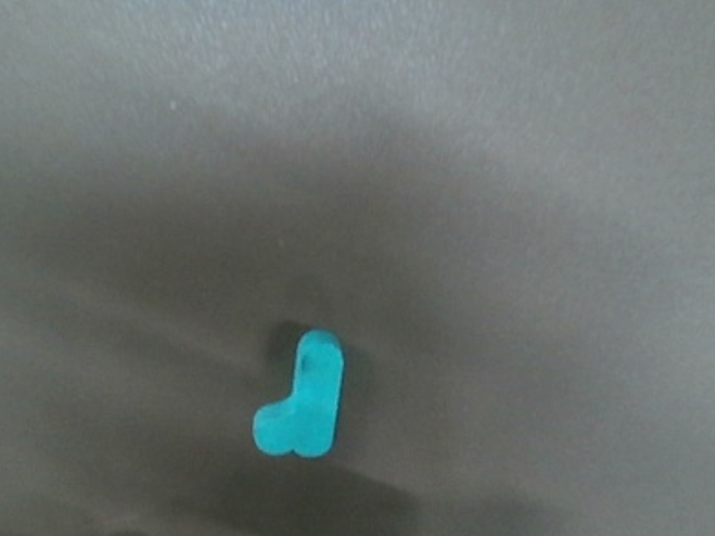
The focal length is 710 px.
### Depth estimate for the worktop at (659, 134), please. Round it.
Roughly 15 cm from the viewpoint.

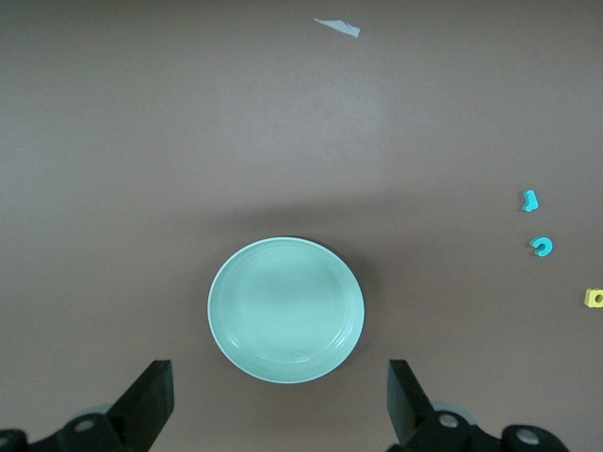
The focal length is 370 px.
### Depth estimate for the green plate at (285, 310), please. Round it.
Roughly 48 cm from the viewpoint.

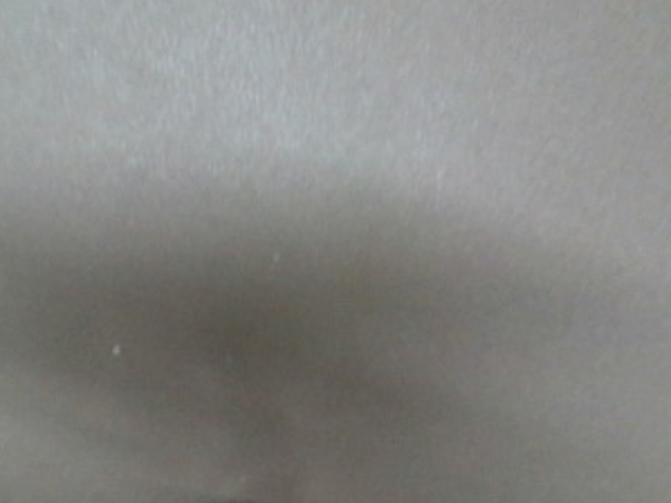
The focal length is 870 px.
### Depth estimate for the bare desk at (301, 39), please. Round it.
Roughly 15 cm from the viewpoint.

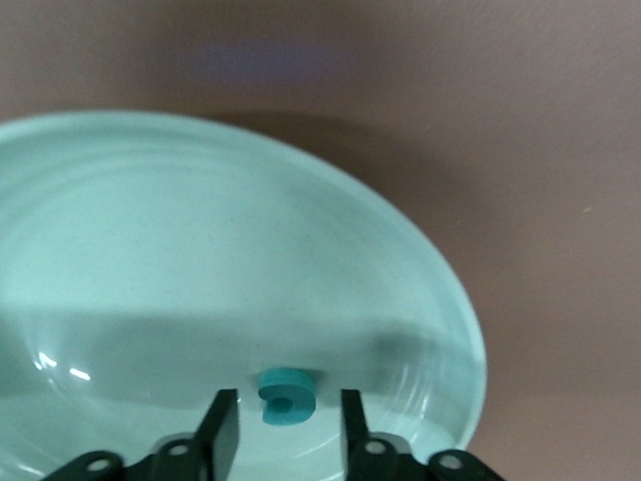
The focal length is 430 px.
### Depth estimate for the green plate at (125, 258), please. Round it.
Roughly 13 cm from the viewpoint.

